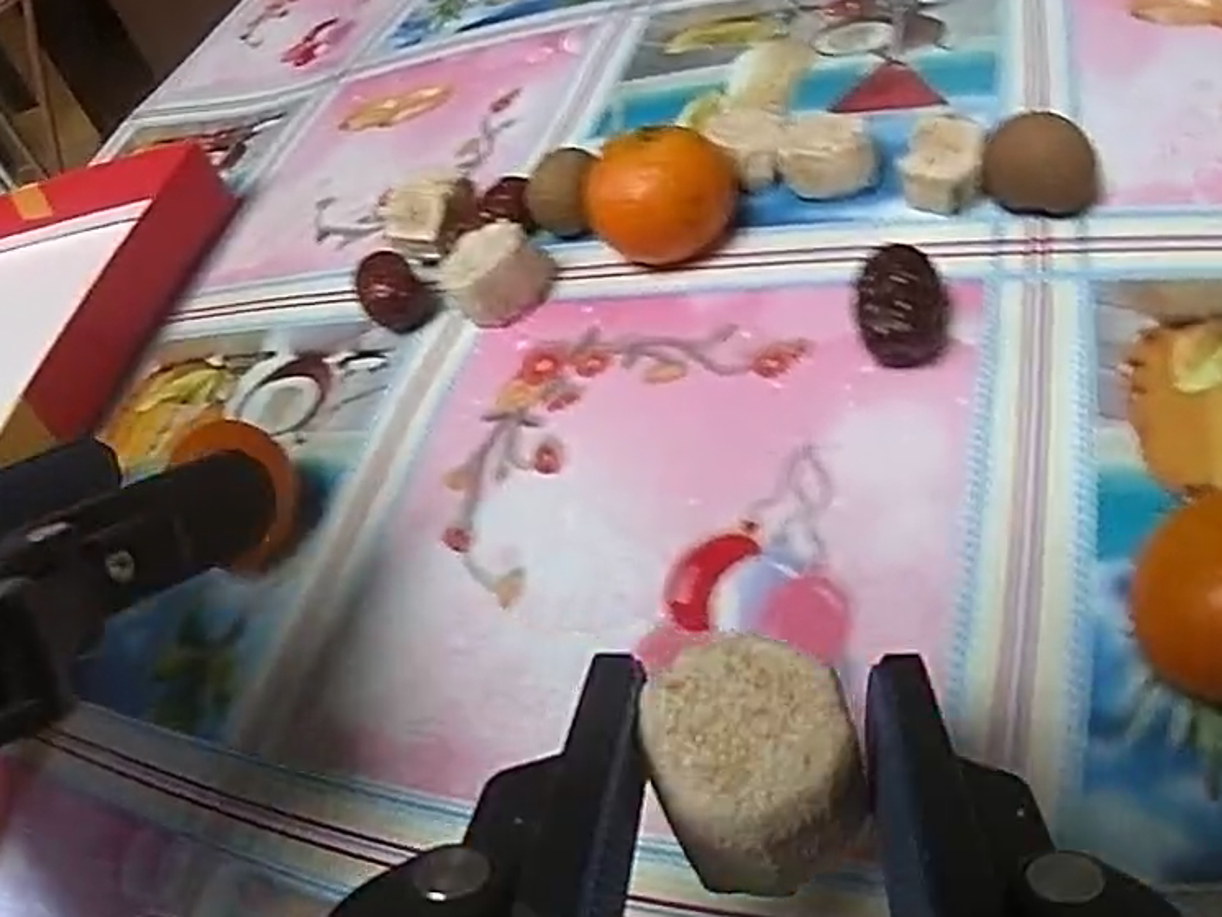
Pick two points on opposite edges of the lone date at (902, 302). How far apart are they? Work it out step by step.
Actual size: about 2.5 cm
Endpoints: (902, 245), (902, 369)
Size in pixels = 369 - 245 = 124 px
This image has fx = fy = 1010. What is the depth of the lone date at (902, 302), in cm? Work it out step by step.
Depth = focal length * actual size / size in pixels = 1010 * 2.5 / 124 = 20.4 cm
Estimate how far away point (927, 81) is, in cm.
26.7
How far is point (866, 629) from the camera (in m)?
0.165
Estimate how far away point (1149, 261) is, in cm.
20.2
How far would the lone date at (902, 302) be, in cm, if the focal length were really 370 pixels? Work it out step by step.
Depth = focal length * actual size / size in pixels = 370 * 2.5 / 124 = 7.5 cm
